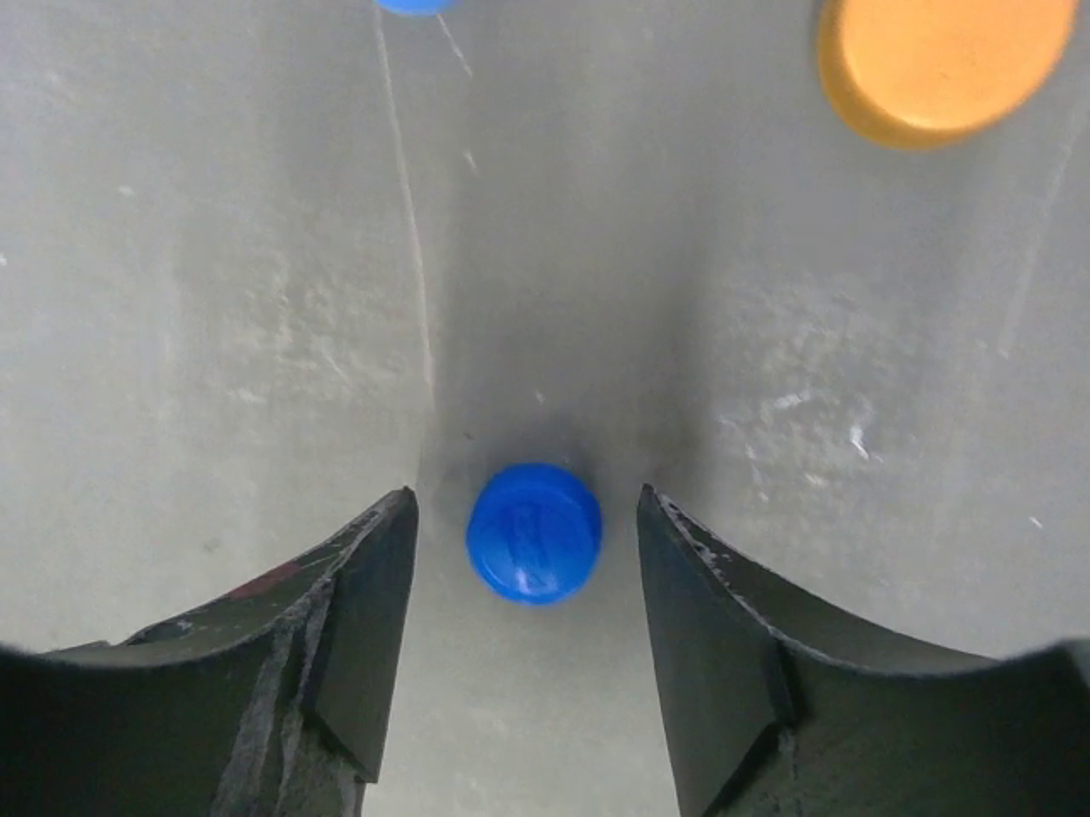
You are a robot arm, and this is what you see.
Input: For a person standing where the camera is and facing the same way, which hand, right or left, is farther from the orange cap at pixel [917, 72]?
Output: left
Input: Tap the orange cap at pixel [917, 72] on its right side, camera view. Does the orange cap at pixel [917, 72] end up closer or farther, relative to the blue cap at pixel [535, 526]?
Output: closer
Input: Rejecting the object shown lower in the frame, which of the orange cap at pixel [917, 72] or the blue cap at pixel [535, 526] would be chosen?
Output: the orange cap
